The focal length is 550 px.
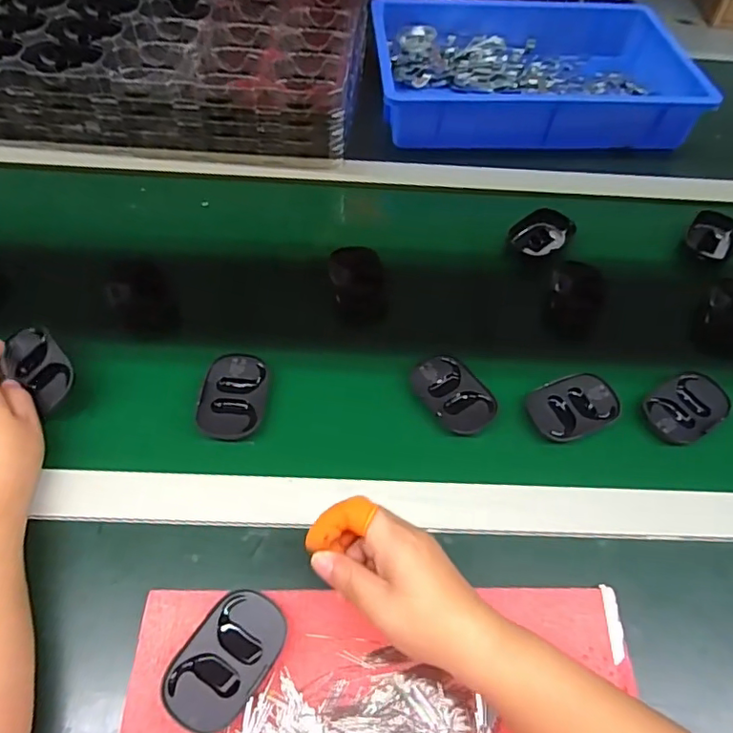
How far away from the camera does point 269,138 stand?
2.276ft

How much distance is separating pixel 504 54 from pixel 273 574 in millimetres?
820

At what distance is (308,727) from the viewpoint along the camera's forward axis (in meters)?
0.35

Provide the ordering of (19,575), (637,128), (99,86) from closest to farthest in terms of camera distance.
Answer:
(19,575)
(99,86)
(637,128)

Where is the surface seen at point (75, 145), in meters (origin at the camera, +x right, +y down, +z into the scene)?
(-0.358, -0.272, 0.695)

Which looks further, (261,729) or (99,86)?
(99,86)

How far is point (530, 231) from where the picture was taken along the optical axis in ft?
2.12

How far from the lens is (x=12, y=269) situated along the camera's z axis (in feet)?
1.94

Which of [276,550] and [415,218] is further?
[415,218]

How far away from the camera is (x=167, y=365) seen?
53.3 cm

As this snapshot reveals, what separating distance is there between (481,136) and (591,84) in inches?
9.63

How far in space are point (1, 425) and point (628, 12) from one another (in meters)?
1.01

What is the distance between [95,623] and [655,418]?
0.50m

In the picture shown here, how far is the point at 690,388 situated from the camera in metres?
0.52

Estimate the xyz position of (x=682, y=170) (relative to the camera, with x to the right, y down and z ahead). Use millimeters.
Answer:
(435, -269, 744)

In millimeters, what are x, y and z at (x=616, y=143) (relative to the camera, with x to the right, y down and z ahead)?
(346, -308, 754)

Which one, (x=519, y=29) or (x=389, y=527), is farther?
(x=519, y=29)

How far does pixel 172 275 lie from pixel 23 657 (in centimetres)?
35.8

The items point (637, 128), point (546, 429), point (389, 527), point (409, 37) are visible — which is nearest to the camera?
point (389, 527)

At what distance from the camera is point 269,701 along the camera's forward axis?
0.36 meters

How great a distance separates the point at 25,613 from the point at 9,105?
0.60m

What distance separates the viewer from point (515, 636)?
12.50 inches

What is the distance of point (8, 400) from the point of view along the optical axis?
0.45 m
